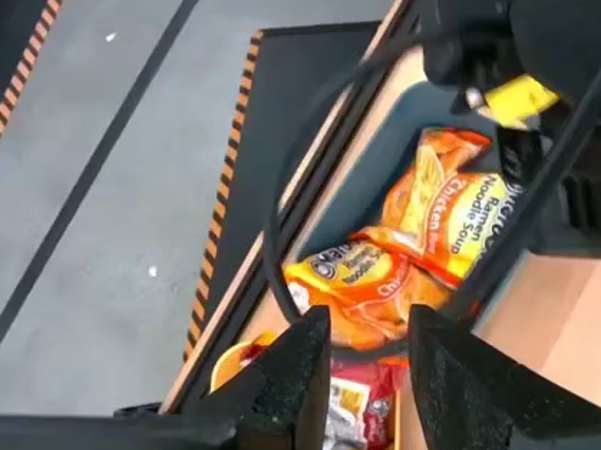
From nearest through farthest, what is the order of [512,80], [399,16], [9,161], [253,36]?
1. [512,80]
2. [399,16]
3. [253,36]
4. [9,161]

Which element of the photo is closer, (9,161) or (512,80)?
(512,80)

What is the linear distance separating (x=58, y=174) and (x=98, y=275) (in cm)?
49.1

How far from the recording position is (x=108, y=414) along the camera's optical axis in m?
1.446

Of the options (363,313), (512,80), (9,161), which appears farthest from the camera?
(9,161)

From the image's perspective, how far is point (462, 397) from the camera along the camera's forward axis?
7.1cm

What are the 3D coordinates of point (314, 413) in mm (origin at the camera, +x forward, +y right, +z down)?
(75, 2, 31)

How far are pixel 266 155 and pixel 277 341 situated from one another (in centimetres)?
139.0

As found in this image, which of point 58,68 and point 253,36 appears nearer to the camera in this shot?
point 253,36

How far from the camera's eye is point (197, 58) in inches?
68.62

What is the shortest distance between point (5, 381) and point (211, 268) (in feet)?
2.941

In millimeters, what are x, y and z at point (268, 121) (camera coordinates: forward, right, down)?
(1487, -97, -327)

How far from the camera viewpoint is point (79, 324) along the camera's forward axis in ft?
5.204

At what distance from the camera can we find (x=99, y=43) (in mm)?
1968

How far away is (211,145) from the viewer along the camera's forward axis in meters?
1.594

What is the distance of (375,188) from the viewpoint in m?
0.398

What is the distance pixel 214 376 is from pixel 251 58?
1408mm

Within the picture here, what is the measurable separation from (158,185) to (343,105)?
50.54 inches

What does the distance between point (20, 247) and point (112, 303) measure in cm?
52.4

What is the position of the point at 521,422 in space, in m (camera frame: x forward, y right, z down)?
(0.055, 0.027, 0.025)

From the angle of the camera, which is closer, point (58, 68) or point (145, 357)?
point (145, 357)

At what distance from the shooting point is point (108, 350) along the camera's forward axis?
1.514m

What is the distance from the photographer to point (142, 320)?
149.4 cm
